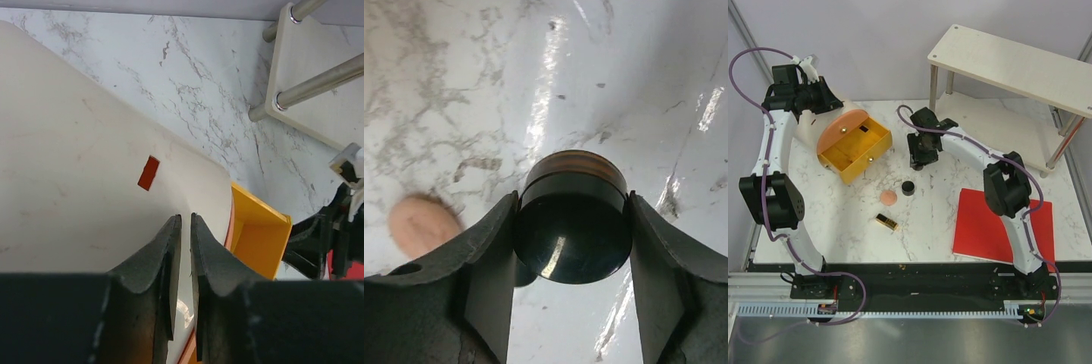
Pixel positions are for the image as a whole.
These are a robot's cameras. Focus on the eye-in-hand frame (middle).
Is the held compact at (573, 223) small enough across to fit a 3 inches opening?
Yes
